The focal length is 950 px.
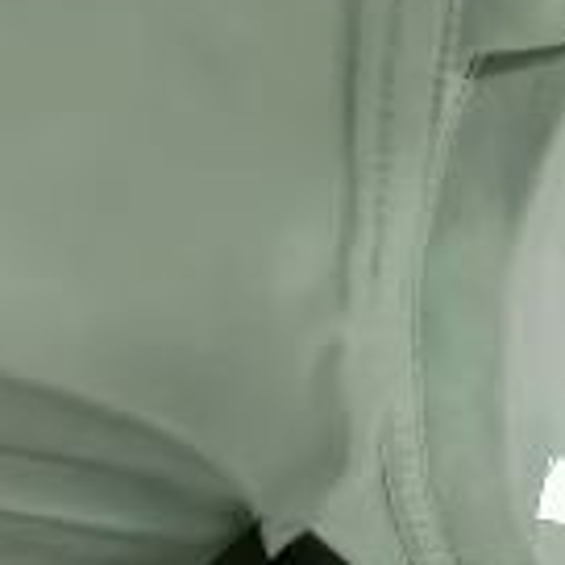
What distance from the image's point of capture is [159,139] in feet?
0.645

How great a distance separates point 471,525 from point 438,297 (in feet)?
0.210

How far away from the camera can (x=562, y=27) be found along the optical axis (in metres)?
0.174

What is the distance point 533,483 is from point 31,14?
0.150 m

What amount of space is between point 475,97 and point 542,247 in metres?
0.033

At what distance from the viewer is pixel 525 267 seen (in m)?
0.196

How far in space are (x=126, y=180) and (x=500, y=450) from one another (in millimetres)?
104

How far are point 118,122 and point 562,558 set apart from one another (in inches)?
5.86

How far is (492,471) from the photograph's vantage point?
0.730 feet

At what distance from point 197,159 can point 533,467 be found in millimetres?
105

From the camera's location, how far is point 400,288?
0.672 ft

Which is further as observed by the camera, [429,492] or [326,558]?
[429,492]

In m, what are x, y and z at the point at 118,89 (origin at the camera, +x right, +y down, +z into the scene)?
(-0.032, -0.038, 0.192)

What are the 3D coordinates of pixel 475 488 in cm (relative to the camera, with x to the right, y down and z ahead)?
(4.6, 4.9, 22.6)

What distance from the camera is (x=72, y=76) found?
19.2cm

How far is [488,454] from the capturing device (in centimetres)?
22.0

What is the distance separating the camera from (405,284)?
204mm

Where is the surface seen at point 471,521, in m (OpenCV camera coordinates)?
(0.046, 0.059, 0.231)

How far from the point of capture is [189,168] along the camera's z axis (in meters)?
0.199
